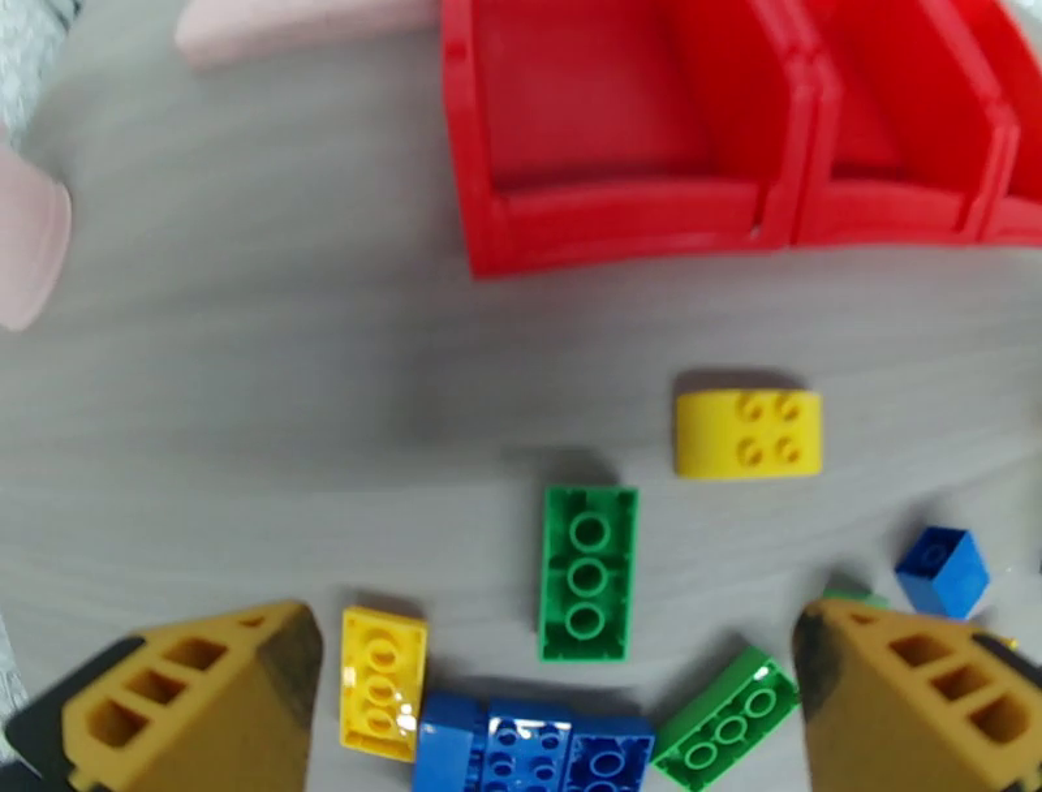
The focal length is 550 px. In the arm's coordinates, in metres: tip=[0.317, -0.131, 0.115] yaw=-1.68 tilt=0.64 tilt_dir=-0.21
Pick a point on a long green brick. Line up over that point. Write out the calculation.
Long green brick: at (590, 571)
Where the gripper would land: (527, 555)
Gap right in the picture ≈ 0.022 m
Gap up in the picture ≈ -0.004 m
Picture right, in the arm's axes = (cos(yaw), sin(yaw)) = (cos(-1.68), sin(-1.68)) = (-0.109, -0.994)
Picture up, in the arm's axes = (-sin(yaw), cos(yaw)) = (0.994, -0.109)
Move = gap right · picture right + gap up · picture up = 0.022 · (-0.109, -0.994) + (-0.004) · (0.994, -0.109) = (-0.006, -0.021) m
New position = tip + move = (0.317, -0.131) + (-0.006, -0.021) = (0.311, -0.152) m
Length of the move = √((-0.006)² + (-0.021)²) = 0.022 m
Lined up before the move (within 0.02 m)? 0.022 ≥ 0.02, so no
